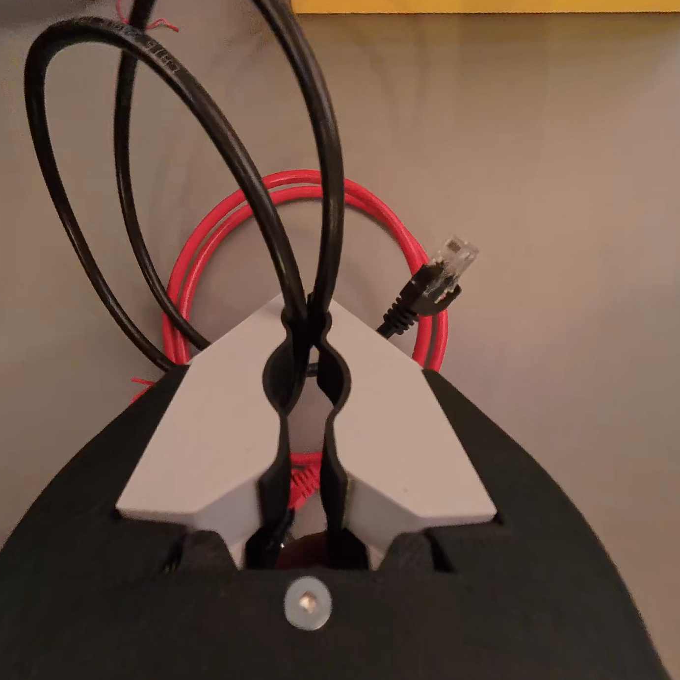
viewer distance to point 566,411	0.217 meters
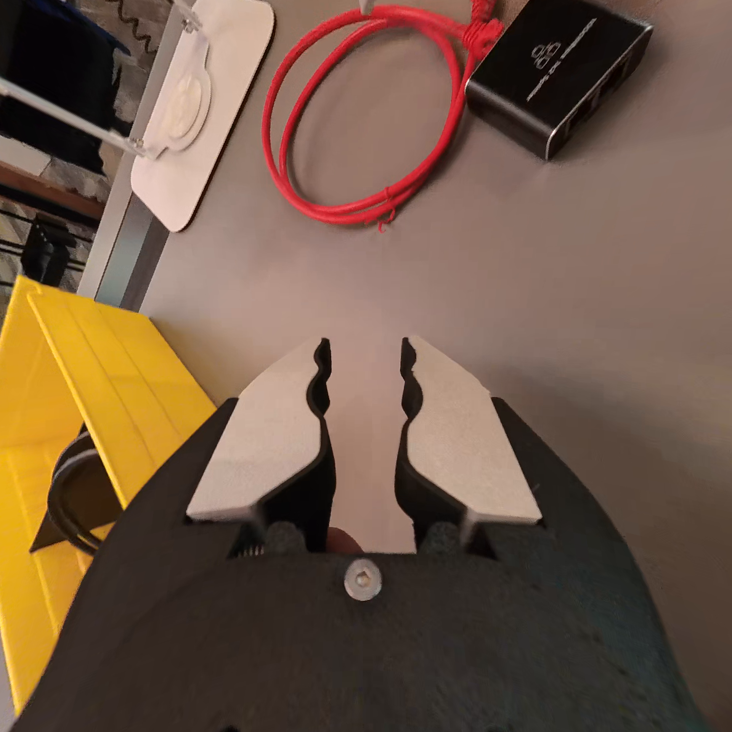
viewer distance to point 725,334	0.126 meters
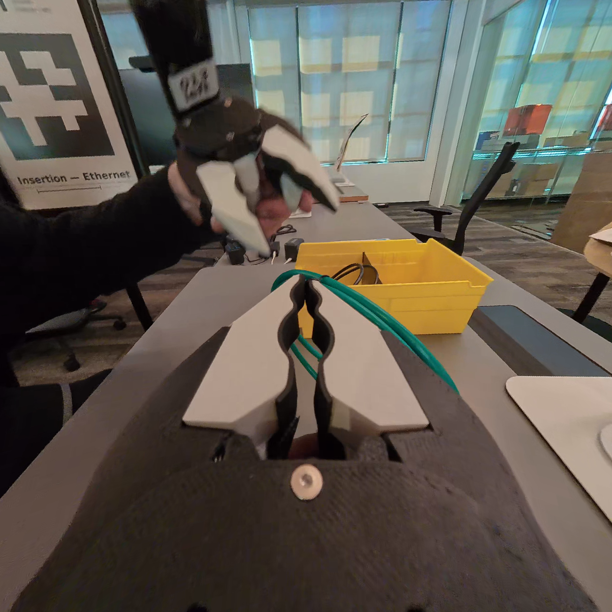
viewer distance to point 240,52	3.866 meters
